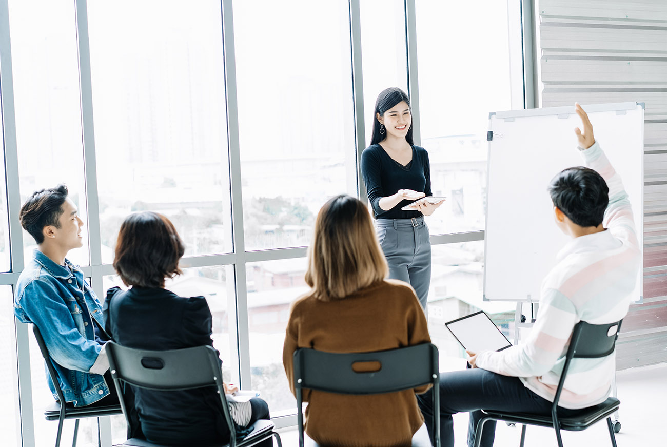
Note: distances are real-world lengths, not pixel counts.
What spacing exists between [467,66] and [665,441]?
231cm

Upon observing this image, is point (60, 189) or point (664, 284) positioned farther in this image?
point (664, 284)

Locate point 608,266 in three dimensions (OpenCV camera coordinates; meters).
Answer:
(0.87, 0.14, 1.71)

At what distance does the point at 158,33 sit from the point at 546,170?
2102 mm

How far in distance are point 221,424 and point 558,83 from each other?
9.45 ft

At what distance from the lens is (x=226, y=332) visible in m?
2.94

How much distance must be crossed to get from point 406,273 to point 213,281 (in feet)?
3.35

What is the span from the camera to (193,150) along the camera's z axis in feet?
9.34

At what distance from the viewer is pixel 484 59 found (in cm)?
348

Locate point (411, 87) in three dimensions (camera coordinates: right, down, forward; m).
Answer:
(0.46, -0.80, 3.22)

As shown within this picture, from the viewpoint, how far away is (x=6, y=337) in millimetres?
2523

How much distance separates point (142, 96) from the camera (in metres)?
2.74

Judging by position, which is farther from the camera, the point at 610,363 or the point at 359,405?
the point at 610,363

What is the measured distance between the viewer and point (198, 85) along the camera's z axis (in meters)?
2.84

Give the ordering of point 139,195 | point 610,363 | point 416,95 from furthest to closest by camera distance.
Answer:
1. point 416,95
2. point 139,195
3. point 610,363

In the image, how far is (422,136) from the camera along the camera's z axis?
332 cm

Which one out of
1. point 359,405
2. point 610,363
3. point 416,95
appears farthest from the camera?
point 416,95

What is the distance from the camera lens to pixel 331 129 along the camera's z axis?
3.12 meters

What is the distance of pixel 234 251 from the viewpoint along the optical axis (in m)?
2.89

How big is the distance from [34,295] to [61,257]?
0.22m

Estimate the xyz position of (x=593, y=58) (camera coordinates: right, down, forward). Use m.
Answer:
(1.64, -1.04, 3.44)

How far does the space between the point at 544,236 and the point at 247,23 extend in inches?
75.7

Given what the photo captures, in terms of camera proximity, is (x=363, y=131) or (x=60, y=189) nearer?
(x=60, y=189)
